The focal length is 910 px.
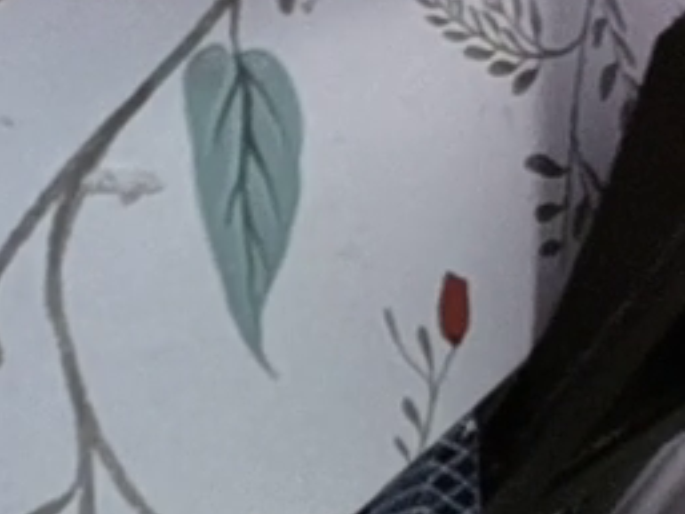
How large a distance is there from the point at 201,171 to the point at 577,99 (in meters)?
0.067

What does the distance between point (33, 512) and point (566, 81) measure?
0.316ft

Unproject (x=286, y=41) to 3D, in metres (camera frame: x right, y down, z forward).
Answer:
(-0.006, -0.024, 0.099)

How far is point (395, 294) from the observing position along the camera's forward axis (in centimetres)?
10.4

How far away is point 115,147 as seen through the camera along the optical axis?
8.4 cm

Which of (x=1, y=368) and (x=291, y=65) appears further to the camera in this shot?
(x=291, y=65)

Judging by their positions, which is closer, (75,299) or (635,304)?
(75,299)

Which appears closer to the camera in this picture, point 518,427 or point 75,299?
point 75,299

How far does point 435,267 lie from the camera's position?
4.30 inches

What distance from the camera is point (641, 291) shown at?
110 millimetres

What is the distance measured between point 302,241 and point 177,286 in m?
0.016

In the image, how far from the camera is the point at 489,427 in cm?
12.2

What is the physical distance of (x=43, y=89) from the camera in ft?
0.263

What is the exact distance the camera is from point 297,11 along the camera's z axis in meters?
0.101

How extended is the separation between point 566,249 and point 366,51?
42mm

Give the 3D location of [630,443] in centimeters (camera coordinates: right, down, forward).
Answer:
(4.3, 2.7, 12.9)

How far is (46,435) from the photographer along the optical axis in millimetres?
76

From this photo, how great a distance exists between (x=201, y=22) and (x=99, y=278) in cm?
3.0

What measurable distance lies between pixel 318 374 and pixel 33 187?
0.036 metres

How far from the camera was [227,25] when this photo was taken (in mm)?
94

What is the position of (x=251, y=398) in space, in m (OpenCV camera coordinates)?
(-0.009, 0.014, 0.090)
